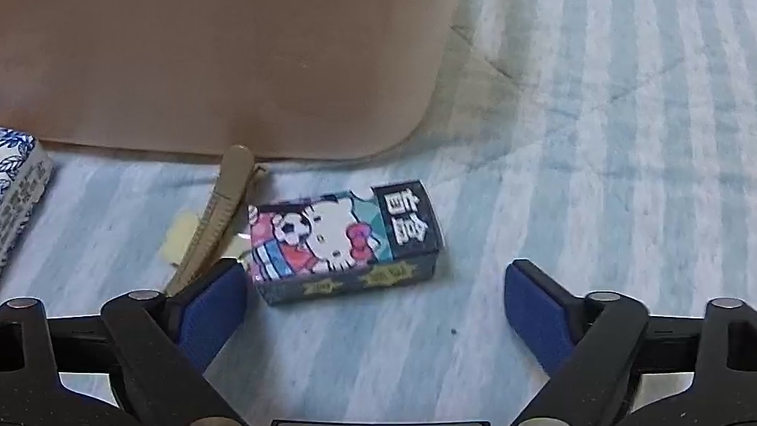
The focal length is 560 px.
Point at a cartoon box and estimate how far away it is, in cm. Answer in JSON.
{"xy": [338, 241], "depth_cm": 14.7}
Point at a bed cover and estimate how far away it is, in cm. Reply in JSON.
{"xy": [620, 123], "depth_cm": 20.7}
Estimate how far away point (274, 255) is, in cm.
14.4
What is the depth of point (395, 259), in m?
0.147
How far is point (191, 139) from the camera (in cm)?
17.6
